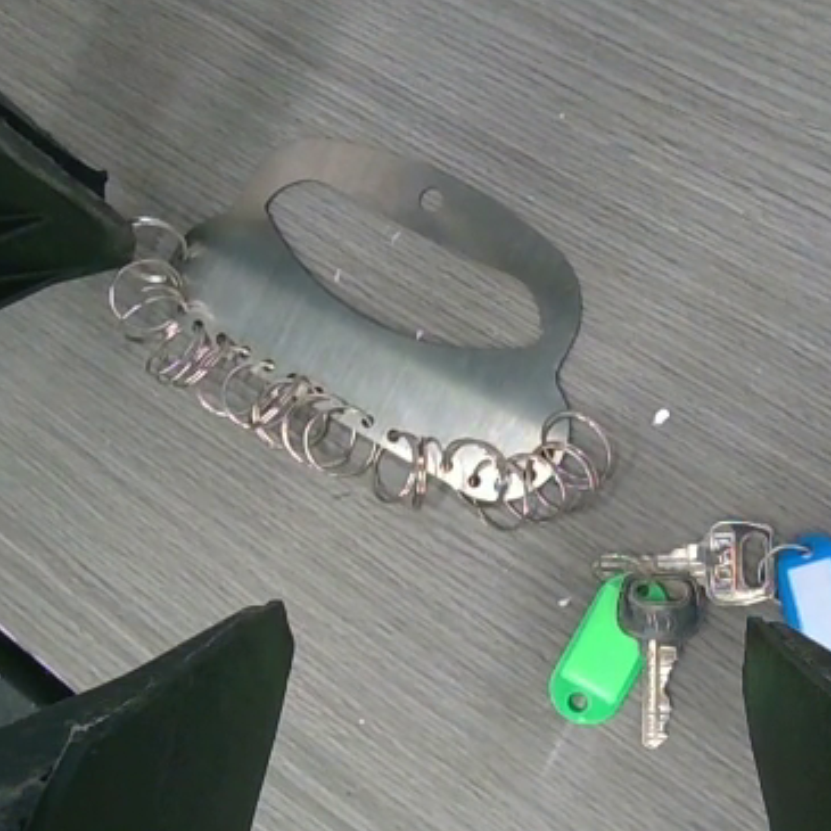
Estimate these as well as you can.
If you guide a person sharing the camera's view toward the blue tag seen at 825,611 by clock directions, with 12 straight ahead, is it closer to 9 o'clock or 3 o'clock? 3 o'clock
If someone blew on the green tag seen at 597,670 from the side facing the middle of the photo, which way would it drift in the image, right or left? Right
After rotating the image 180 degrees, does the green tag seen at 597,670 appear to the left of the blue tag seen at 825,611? No
